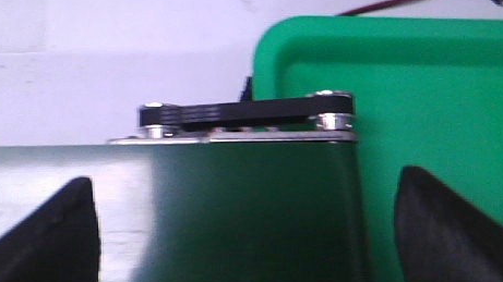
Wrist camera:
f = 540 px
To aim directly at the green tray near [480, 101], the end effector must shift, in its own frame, down.
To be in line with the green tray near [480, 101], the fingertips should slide 15.7 cm to the right.
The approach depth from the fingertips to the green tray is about 24.0 cm.
